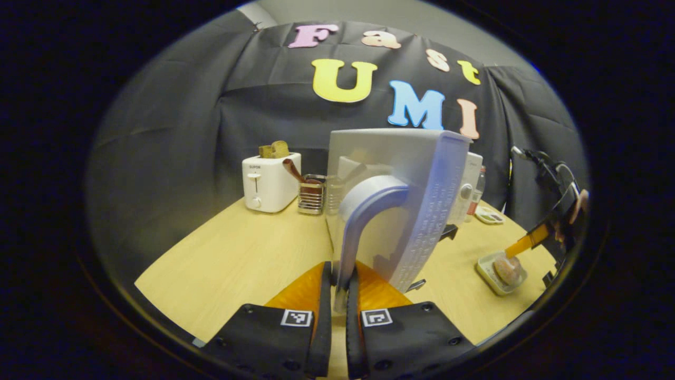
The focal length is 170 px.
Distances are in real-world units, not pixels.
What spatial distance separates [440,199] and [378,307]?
8.0 centimetres

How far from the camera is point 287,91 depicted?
0.655 metres

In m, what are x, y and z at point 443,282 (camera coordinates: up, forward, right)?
(-0.196, 0.240, 0.206)

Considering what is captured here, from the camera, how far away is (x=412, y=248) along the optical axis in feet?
0.322

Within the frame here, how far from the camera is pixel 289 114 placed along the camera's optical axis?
0.699 meters

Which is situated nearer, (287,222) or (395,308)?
(395,308)

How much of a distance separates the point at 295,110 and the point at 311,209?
1.876 feet

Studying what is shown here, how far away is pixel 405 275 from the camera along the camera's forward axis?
11.2 centimetres

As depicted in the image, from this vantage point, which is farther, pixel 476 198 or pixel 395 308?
pixel 476 198

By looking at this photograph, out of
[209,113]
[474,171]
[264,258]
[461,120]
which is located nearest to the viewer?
[264,258]

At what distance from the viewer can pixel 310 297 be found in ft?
0.281

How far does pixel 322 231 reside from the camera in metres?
0.397

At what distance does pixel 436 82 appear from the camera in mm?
687

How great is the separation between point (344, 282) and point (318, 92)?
0.871 meters

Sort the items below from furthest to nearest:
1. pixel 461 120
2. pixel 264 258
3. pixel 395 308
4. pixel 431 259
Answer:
pixel 461 120 > pixel 431 259 > pixel 264 258 > pixel 395 308

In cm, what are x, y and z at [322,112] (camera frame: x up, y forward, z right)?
(44.8, 71.7, -7.6)

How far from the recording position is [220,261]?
24.0cm

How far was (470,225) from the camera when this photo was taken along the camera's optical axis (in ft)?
1.554

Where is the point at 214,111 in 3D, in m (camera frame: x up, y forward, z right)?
(0.478, 0.579, -0.630)

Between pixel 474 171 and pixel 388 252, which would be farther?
pixel 474 171

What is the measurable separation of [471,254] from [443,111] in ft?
2.972

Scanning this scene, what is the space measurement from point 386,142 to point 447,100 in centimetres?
108.6

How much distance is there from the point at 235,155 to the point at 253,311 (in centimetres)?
86.4
